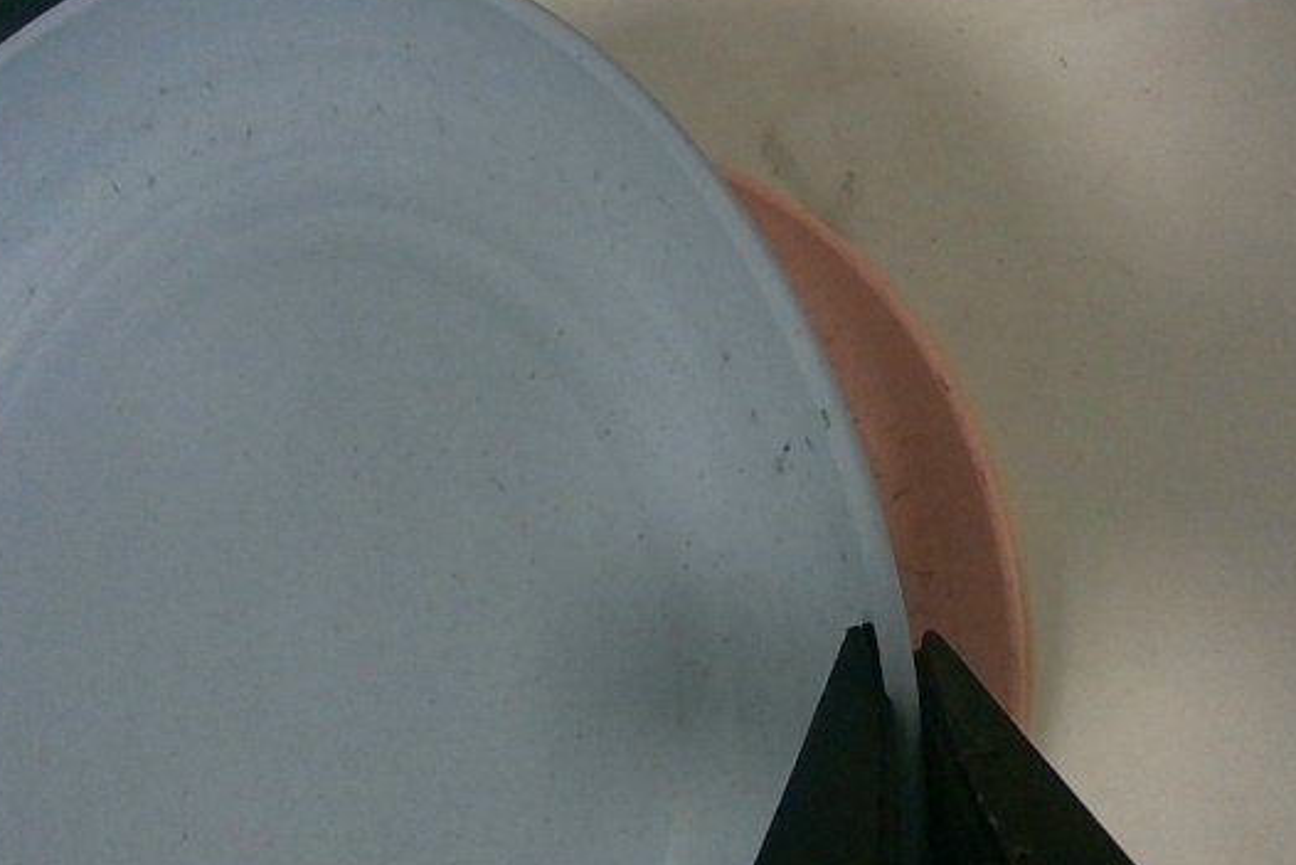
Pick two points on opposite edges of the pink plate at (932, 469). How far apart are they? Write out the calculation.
True span: about 10.9 cm
Edges: (817, 218), (1023, 723)
Span in the image = sqrt((1023 - 817)^2 + (723 - 218)^2) = 545 px
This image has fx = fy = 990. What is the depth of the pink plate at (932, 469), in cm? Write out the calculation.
Depth = focal length * true span / span in the image = 990 * 10.9 / 545 = 19.8 cm
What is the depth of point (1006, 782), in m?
0.076
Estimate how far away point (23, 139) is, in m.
0.163
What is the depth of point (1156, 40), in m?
0.216
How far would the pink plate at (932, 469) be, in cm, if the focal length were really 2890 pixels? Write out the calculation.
Depth = focal length * true span / span in the image = 2890 * 10.9 / 545 = 57.8 cm
